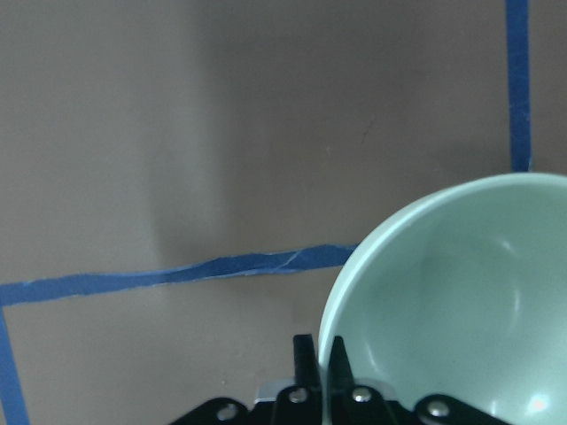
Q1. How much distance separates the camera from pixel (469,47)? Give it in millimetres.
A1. 174mm

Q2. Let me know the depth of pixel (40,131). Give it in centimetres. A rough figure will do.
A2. 17cm

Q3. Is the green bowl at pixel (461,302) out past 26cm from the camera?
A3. no

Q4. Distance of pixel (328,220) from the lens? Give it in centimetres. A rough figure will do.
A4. 18cm

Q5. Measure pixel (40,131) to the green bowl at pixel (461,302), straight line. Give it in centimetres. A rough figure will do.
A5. 19cm

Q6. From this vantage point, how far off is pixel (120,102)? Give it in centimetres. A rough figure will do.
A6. 17cm

